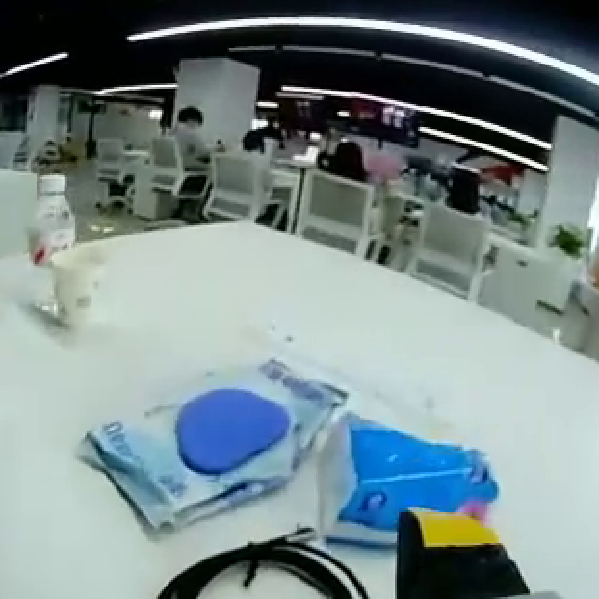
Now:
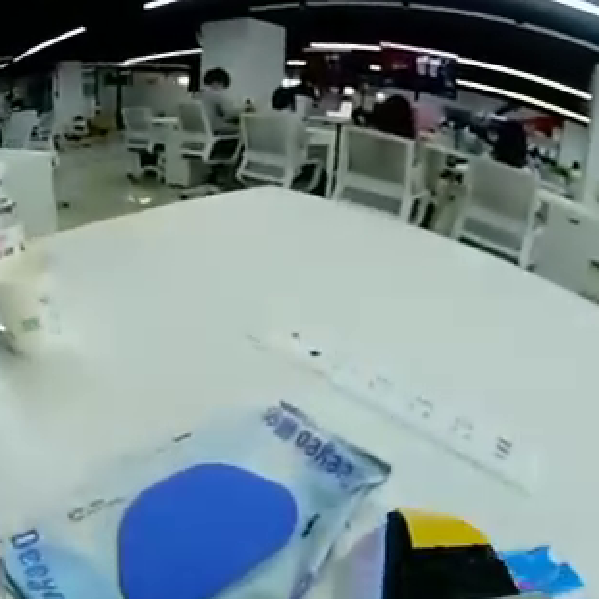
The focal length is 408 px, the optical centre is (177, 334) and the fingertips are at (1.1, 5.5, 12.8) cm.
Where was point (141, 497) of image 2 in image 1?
[187, 405]
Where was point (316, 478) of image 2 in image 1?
[298, 402]
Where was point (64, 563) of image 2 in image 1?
[142, 442]
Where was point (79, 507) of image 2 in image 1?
[149, 409]
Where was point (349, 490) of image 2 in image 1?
[321, 407]
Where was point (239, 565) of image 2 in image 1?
[257, 445]
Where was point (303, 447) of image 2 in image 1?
[287, 385]
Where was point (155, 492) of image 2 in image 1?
[196, 402]
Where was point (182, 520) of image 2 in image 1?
[217, 418]
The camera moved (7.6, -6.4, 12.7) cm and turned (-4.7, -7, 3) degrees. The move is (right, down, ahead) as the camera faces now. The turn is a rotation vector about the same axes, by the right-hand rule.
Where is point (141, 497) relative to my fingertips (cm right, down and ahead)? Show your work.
Same point in image 1: (187, 405)
Lens distortion: too large to triangulate
Depth ≈ 22.3 cm
Right of the camera ≈ -2.1 cm
Down from the camera ≈ 9.5 cm
Offset = (right, down, depth) − fingertips = (-2.1, 9.5, 22.3) − (1.1, 5.5, 12.8) = (-3.2, 4.0, 9.5) cm
Is that point where the fingertips would close? no
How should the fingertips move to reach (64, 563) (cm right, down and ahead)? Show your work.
Same point in image 1: (142, 442)
Lens distortion: too large to triangulate
Depth ≈ 18.8 cm
Right of the camera ≈ -6.1 cm
Down from the camera ≈ 12.3 cm
Offset = (right, down, depth) − fingertips = (-6.1, 12.3, 18.8) − (1.1, 5.5, 12.8) = (-7.2, 6.8, 6.0) cm
Is that point where the fingertips would close? no
